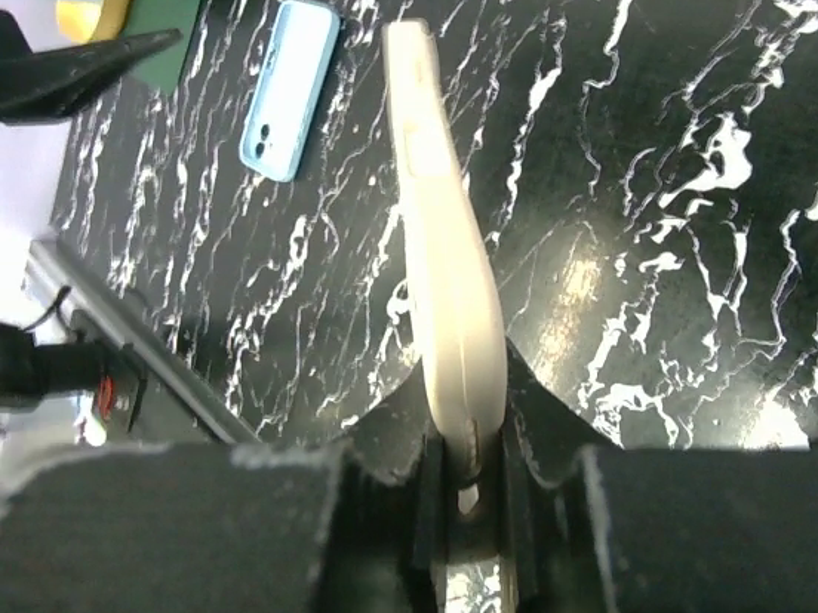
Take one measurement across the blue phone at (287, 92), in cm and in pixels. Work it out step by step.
Real size ≈ 15.6 cm
Edges: (263, 175), (314, 2)
Apparent size = √((314 - 263)² + (175 - 2)²) = 180 px
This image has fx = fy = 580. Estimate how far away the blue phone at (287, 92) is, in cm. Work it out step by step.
Distance from the camera = focal length · real size / apparent size = 580 · 15.6 / 180 = 50.3 cm
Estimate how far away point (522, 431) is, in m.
0.085
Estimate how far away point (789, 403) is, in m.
0.281
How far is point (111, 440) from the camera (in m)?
0.673
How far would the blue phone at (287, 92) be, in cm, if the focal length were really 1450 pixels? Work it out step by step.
Distance from the camera = focal length · real size / apparent size = 1450 · 15.6 / 180 = 125.7 cm
